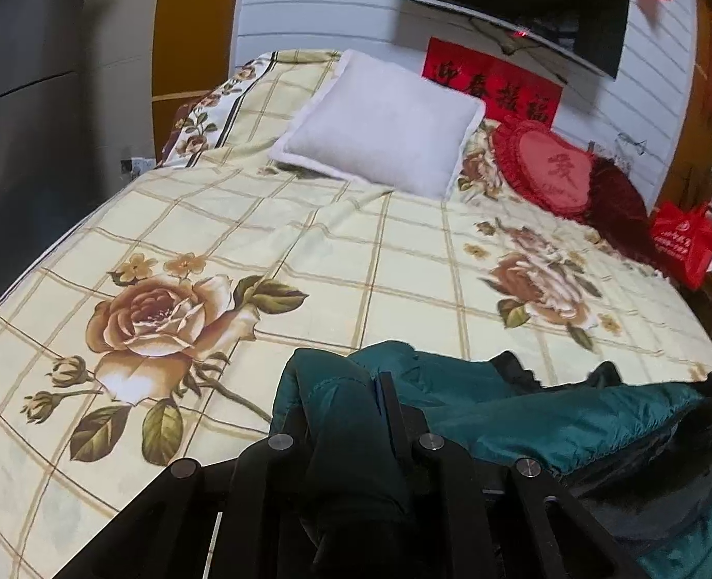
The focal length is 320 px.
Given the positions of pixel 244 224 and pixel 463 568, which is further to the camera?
pixel 244 224

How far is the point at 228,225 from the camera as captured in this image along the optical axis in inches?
16.67

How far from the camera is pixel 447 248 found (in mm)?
466

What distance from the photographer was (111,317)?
10.37 inches

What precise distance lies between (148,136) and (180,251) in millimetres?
1040

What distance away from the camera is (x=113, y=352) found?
233mm

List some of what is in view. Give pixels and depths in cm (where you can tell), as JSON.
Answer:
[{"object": "cream checked bedspread", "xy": [305, 258], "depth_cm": 38.4}, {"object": "white pillow", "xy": [383, 124], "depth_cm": 61.9}, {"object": "dark green padded jacket", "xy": [538, 413]}, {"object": "grey cabinet", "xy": [5, 124]}]

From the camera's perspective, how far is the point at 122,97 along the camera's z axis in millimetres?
852

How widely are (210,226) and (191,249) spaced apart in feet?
0.191

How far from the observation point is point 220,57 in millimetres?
793

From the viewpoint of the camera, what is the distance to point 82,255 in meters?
0.318

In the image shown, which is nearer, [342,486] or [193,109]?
[342,486]

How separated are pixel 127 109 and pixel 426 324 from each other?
1.374m

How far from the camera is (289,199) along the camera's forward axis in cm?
50.8

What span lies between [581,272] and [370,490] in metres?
0.621

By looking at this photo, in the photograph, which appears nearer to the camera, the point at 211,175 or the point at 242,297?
the point at 242,297

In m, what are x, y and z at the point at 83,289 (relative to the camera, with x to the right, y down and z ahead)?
(-0.328, -0.006, 0.282)

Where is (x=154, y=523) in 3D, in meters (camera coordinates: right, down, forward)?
(-0.045, 0.051, 0.046)
